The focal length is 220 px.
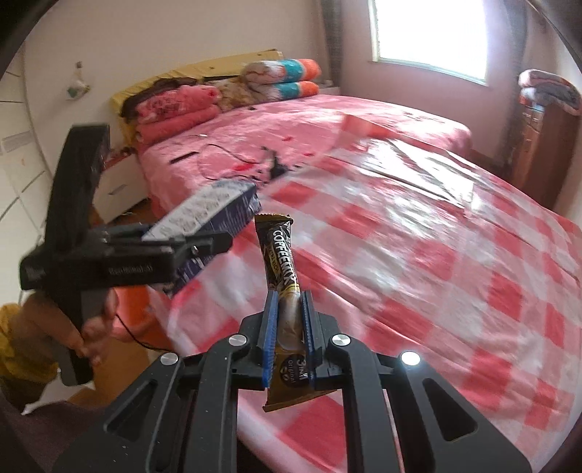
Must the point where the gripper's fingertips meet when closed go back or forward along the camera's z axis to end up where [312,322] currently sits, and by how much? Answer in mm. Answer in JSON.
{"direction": "back", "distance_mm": 40}

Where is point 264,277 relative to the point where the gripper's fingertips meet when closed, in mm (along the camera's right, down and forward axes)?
(-32, 3, 111)

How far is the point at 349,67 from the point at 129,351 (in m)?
3.484

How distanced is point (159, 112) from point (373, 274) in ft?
5.329

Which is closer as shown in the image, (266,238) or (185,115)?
(266,238)

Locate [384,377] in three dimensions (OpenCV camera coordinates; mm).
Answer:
(32, 48, 63)

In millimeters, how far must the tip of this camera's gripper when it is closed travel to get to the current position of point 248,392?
102

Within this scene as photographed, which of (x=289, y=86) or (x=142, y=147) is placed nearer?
(x=142, y=147)

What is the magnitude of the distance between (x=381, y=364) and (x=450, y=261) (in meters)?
0.218

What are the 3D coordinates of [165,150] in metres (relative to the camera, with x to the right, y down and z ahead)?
(-0.736, -0.525, 1.067)

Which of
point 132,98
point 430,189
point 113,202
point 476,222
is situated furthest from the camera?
point 113,202

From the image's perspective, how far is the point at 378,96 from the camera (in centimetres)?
221.3

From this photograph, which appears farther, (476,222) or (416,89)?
(416,89)

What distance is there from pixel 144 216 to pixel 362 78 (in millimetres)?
2857

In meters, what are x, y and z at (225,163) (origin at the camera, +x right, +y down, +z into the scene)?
(-0.242, -0.277, 0.743)

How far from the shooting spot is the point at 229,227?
19.3 cm

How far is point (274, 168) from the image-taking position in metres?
0.443

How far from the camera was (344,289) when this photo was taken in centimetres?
21.7

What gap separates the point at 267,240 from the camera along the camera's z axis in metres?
0.161

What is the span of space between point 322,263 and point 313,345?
170 millimetres

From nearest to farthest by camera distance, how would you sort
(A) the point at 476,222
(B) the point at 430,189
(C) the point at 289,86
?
(A) the point at 476,222 < (B) the point at 430,189 < (C) the point at 289,86

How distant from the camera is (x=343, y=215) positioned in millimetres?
297

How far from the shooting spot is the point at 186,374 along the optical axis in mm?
61

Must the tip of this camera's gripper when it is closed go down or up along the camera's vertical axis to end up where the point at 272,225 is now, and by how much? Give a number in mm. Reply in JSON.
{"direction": "up", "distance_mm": 48}

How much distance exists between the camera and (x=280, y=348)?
3.91 inches

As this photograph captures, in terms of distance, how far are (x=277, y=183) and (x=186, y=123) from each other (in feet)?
4.655

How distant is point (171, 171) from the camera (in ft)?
2.581
